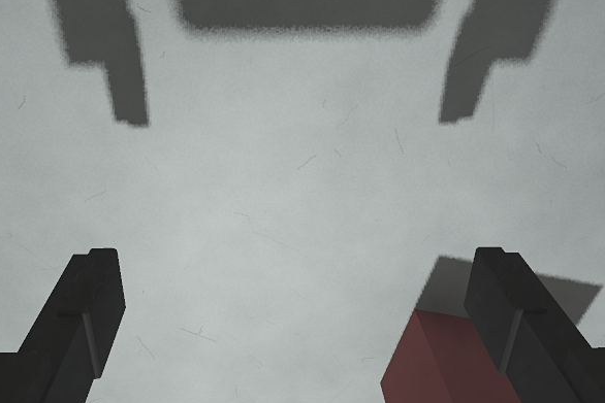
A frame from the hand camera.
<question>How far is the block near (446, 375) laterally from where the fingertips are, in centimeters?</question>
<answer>6.3 centimeters to the right</answer>
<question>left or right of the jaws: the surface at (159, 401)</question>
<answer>left</answer>
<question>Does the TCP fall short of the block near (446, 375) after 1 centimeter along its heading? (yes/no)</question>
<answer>yes</answer>
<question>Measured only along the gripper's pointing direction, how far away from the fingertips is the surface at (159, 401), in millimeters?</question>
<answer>61 millimeters</answer>
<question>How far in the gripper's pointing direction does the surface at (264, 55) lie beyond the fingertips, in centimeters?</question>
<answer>6.2 centimeters</answer>
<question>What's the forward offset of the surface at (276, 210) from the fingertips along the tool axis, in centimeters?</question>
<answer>6.2 centimeters</answer>
